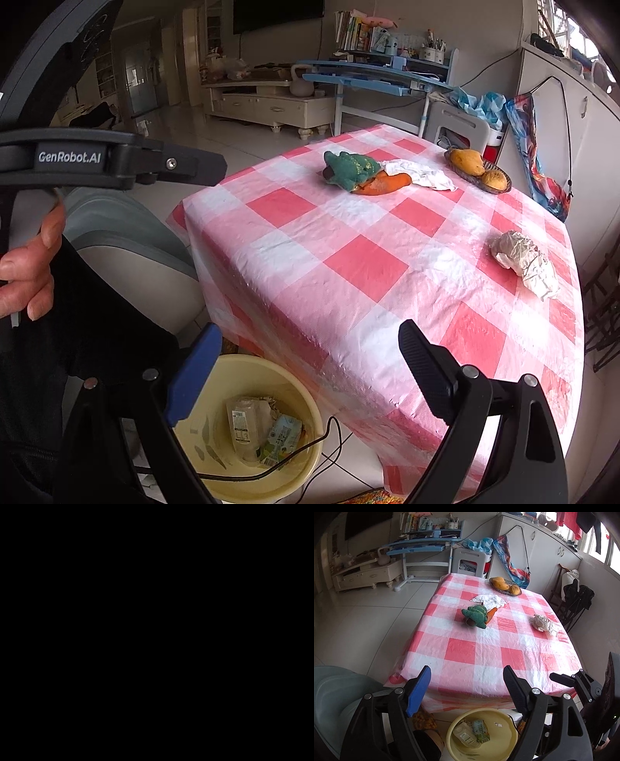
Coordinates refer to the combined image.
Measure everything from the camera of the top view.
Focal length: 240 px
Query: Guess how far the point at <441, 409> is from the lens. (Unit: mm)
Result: 65mm
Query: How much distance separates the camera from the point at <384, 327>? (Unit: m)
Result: 0.156m
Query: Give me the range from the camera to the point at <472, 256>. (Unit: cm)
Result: 20.9cm
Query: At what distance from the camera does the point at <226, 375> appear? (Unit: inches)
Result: 13.3in
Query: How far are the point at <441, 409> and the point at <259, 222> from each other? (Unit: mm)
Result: 208mm
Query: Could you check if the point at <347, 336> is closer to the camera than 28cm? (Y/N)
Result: Y
